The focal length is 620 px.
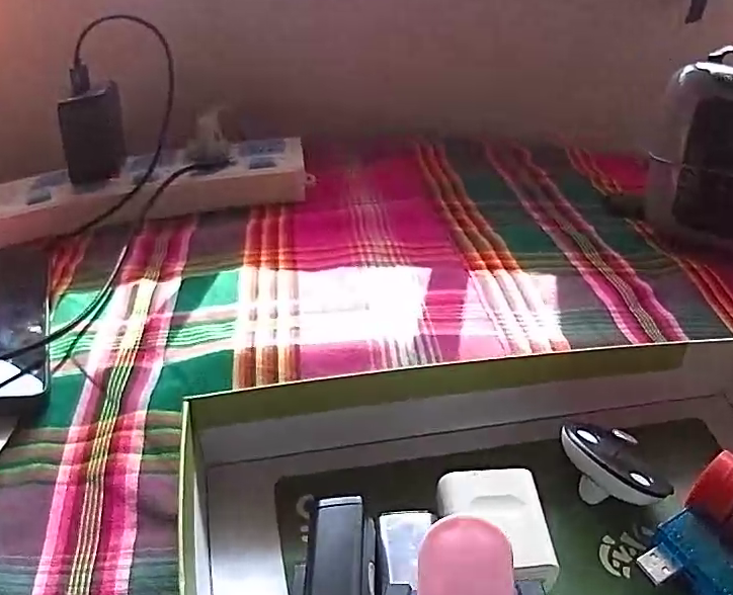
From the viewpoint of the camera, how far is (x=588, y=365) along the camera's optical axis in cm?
23.7

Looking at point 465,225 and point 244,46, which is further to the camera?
point 244,46

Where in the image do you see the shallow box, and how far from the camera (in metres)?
(459, 383), 0.230 metres

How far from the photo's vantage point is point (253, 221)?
41.2 centimetres

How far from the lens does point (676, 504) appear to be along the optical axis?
209mm

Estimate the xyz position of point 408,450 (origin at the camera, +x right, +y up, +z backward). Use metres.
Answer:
(0.016, -0.058, -0.233)

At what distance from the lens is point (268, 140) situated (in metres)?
0.476

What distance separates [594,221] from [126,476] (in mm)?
357

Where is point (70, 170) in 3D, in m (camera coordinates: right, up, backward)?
(-0.217, 0.103, -0.419)

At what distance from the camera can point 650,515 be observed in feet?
0.673

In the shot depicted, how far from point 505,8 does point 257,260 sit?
1.049ft

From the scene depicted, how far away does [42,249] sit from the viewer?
15.59 inches

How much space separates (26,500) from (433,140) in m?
0.445

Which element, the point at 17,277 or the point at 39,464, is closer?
the point at 39,464

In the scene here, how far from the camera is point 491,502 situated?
0.619 feet

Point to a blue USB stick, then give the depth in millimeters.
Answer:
(717, 585), 165 millimeters

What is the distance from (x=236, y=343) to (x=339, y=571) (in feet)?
0.498

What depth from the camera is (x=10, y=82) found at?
488mm
